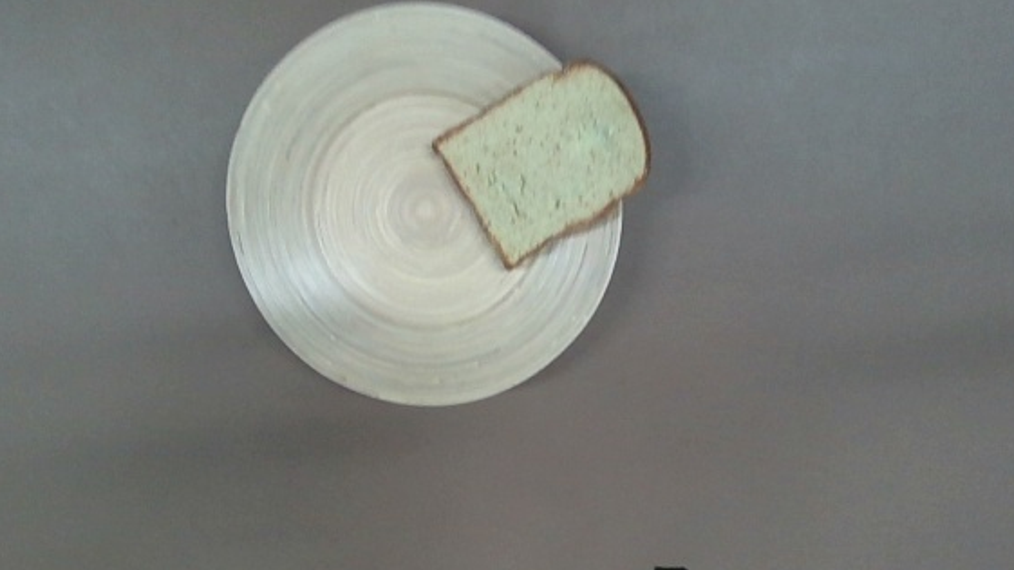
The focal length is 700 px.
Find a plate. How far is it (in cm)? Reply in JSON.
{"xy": [362, 257], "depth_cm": 56.8}
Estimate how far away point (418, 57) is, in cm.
52.0
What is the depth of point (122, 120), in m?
0.561
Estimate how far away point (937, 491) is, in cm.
59.6
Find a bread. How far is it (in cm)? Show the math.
Location: (546, 161)
Edge pixels: (473, 207), (636, 106)
Size in pixels = sqrt((636 - 473)**2 + (207 - 106)**2) = 192 px
Physical size ~ 14.0 cm
Distance from the camera = focal length * physical size / size in pixels = 700 * 14.0 / 192 = 51.0 cm
